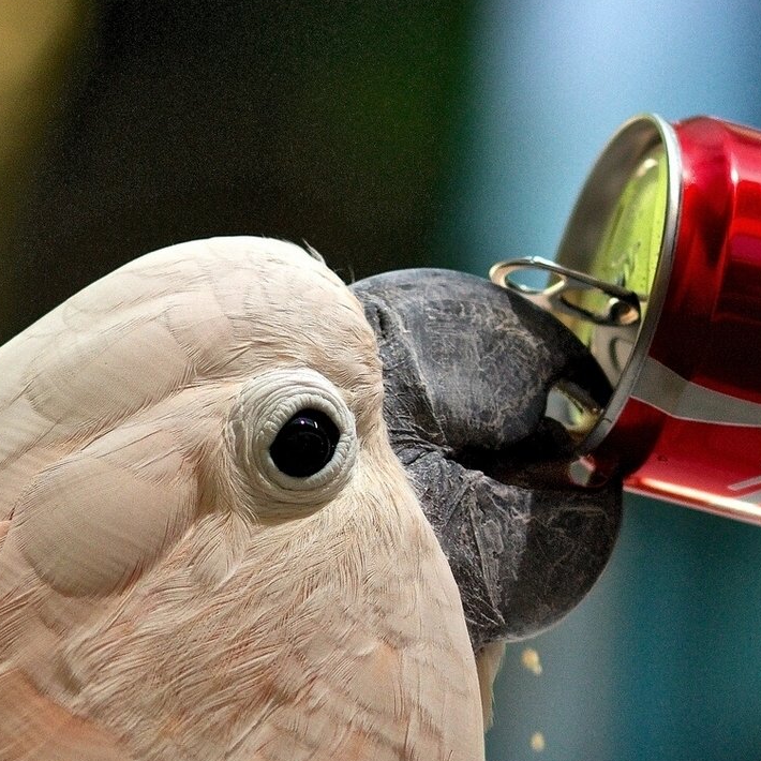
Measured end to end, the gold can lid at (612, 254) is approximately 5.3 cm.
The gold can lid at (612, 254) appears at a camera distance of 31.4 cm.
